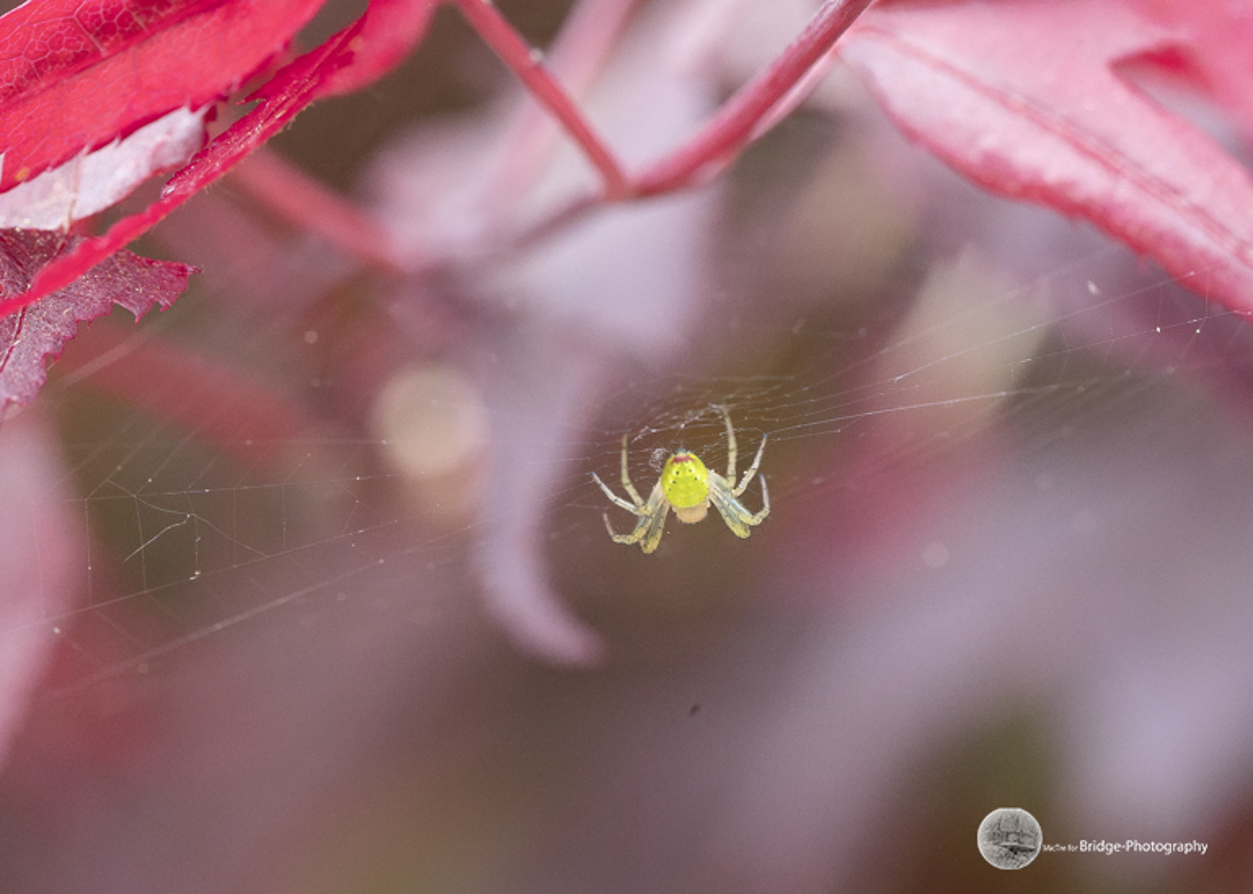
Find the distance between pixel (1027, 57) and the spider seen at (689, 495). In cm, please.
about 3.9 centimeters
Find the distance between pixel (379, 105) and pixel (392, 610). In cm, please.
about 4.5 centimeters
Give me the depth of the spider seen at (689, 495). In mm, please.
about 78 millimeters
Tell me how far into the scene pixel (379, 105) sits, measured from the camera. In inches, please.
about 3.5 inches
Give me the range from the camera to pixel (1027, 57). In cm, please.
about 5.1 centimeters
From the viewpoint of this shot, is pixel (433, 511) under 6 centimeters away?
nope
